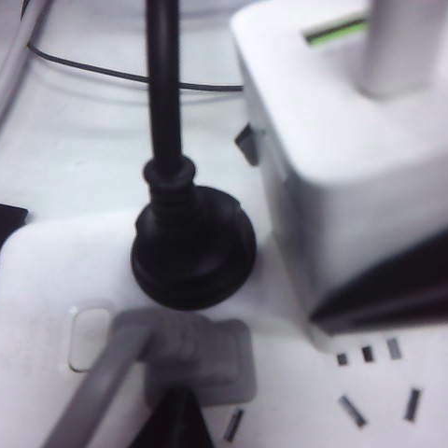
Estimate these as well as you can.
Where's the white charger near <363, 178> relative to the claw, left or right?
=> I'd say right.
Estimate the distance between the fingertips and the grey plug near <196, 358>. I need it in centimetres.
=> Looks like 0.9 cm.
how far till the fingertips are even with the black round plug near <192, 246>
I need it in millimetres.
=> The black round plug near <192, 246> is 23 mm ahead.
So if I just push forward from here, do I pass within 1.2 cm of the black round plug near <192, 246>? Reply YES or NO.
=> NO.
